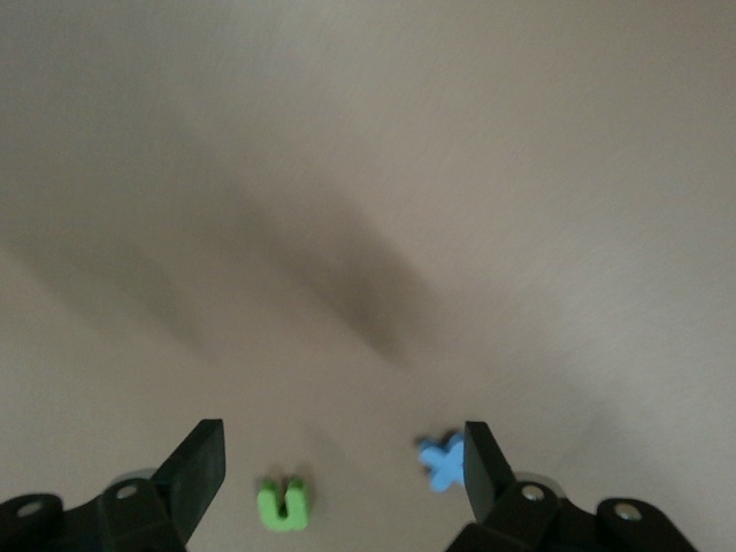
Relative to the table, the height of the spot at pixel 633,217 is 0.000 m.
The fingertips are 0.048 m off the table.
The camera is 0.193 m above the table.
